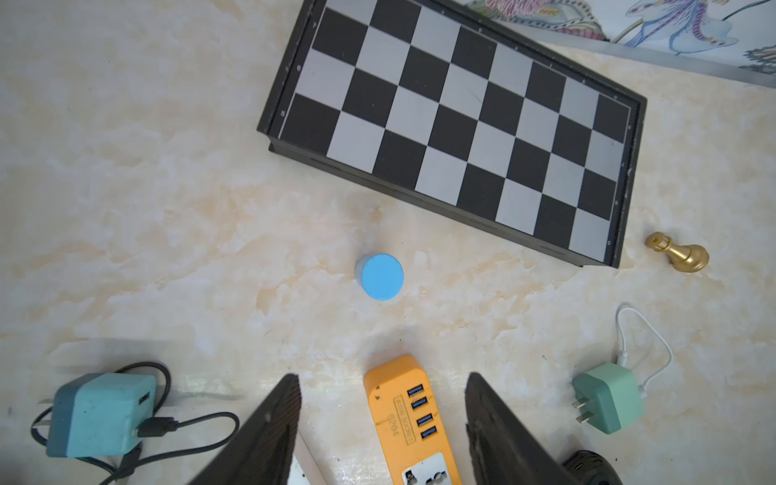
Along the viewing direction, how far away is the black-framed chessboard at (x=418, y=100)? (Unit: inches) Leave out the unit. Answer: 8.6
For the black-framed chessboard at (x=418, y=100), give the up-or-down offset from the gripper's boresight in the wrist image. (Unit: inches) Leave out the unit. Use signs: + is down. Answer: -3.2
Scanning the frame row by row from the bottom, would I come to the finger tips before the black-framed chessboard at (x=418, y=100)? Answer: yes
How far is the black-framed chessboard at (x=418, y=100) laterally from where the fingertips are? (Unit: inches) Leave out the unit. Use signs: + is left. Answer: -1.1
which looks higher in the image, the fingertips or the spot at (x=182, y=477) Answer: the fingertips
